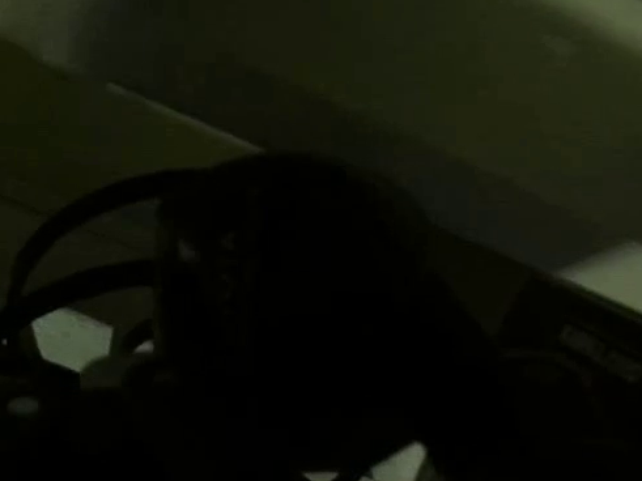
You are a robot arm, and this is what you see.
Distance from camera to pixel (413, 21): does it exceed 1 m?

no

Distance from camera to pixel (527, 101): does it exceed 0.9 m?

no

Distance from camera to pixel (561, 132): does it exceed 0.28 m?

yes

Distance from camera to pixel (279, 37): does it exceed 0.3 m?

yes

Distance from camera to pixel (447, 128): does it exceed 0.25 m?

yes

Distance from camera to pixel (632, 107): does it exceed 0.3 m?

yes

